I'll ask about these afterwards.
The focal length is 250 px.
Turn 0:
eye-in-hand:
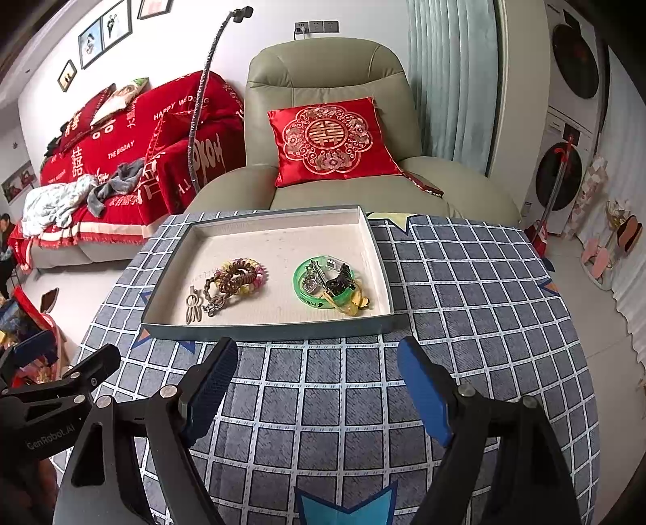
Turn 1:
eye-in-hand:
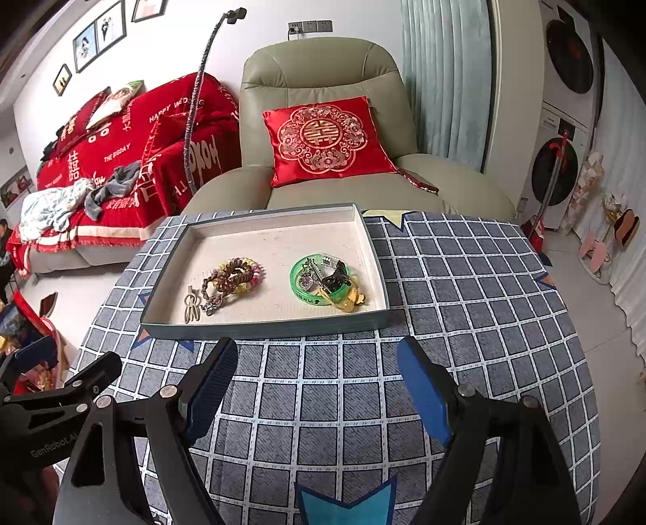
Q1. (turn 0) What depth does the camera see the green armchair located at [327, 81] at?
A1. The green armchair located at [327, 81] sits about 82 centimeters away.

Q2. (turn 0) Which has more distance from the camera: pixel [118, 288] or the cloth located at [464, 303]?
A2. Pixel [118, 288] is further away.

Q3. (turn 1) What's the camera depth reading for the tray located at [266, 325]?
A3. Around 24 centimeters.

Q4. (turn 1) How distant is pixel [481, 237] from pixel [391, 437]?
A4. That's roughly 35 centimeters.

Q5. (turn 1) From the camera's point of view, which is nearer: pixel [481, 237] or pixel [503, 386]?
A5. Pixel [503, 386], it seems.

